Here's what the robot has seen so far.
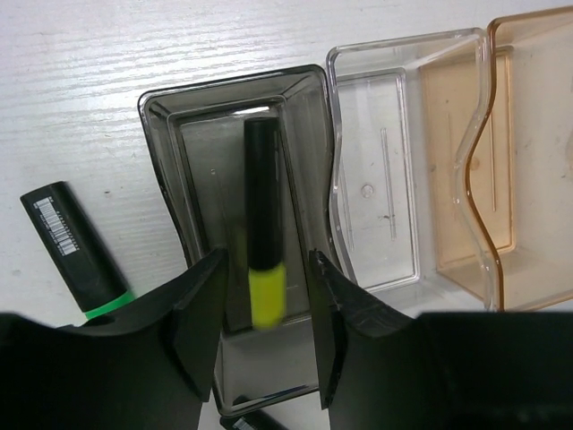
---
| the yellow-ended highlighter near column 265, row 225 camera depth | 199mm |
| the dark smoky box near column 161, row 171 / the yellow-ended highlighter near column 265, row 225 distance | 71mm |
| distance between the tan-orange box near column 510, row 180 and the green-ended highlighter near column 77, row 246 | 294mm |
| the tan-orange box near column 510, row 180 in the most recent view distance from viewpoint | 258mm |
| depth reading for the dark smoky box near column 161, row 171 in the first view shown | 146mm |
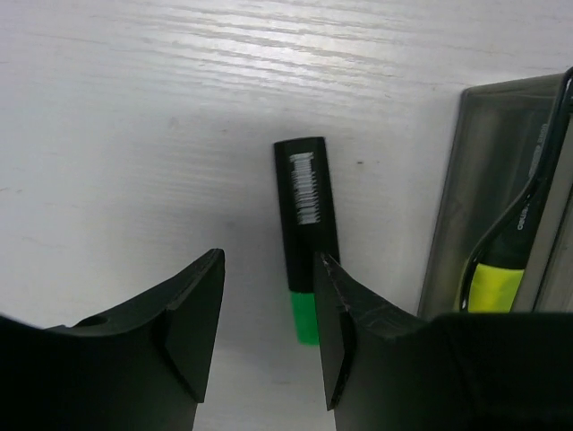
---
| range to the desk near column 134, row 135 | 163mm |
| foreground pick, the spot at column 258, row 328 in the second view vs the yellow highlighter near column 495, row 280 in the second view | the yellow highlighter near column 495, row 280 in the second view |
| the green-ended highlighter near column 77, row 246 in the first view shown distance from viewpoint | 194mm |
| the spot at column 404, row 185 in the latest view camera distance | 173mm |
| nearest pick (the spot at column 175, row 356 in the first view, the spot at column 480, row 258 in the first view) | the spot at column 175, row 356 in the first view |
